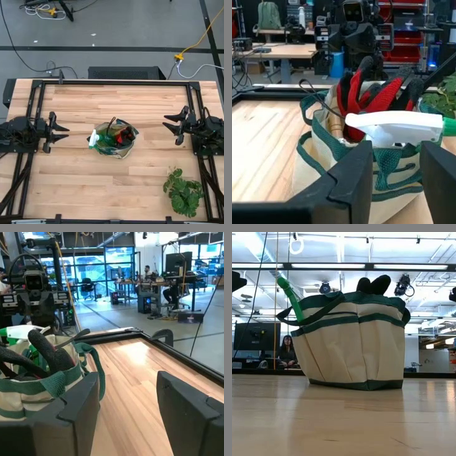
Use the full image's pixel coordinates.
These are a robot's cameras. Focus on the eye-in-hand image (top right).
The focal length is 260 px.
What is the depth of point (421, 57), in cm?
429.6
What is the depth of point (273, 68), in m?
3.818
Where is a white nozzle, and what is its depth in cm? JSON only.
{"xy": [398, 126], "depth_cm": 20.6}
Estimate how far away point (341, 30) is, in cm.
54.8
